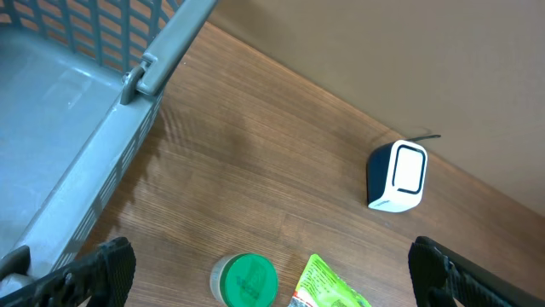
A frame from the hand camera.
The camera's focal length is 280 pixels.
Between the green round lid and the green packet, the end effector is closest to the green round lid.
